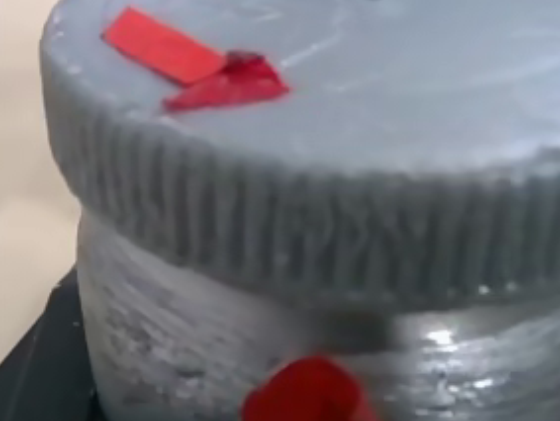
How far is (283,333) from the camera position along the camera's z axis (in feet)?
0.182

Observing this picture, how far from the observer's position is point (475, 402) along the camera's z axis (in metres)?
0.056

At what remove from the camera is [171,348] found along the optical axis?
57 mm

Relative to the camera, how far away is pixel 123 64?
0.057 m

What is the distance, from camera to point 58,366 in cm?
6.7

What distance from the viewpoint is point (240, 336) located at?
56mm

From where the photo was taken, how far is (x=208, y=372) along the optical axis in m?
0.056

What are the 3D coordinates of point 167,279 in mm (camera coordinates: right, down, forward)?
(-8, 5, 56)

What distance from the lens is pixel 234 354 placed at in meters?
0.056

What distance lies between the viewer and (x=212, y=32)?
2.37 inches
